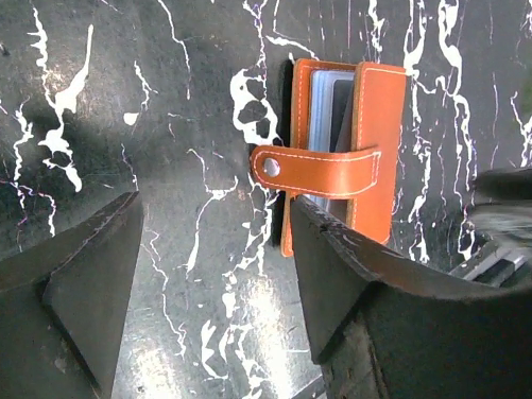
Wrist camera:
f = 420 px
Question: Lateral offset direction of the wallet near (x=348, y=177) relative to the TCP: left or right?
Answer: Right.

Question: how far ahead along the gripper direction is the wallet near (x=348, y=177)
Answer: Approx. 0.032 m.

